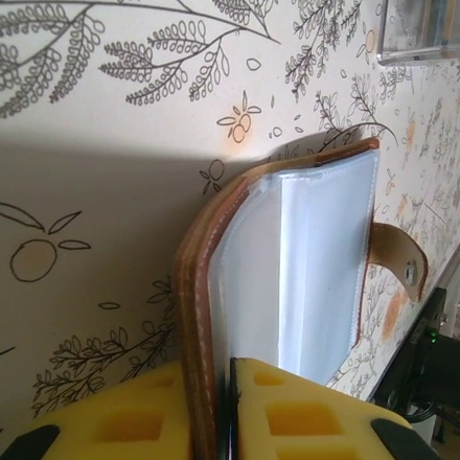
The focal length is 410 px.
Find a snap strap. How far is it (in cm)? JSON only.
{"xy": [396, 260], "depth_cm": 17.7}
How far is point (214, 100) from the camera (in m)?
0.100
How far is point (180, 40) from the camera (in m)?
0.088
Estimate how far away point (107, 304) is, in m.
0.087
